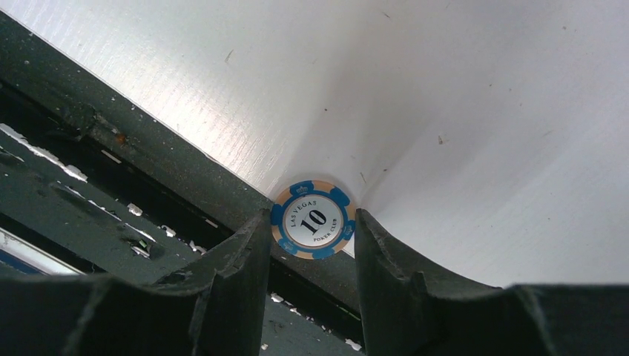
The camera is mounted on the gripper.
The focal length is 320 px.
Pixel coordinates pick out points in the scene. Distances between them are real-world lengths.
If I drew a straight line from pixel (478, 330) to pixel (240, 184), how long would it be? Just about 131 mm.
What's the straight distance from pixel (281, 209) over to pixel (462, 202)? 85 mm or so.
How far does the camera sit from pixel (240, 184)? The depth is 158 mm.
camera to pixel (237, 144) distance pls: Close to 139 mm.
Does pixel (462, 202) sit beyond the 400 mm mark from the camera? no
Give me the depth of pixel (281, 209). Pixel (281, 209) sits about 146 mm away.
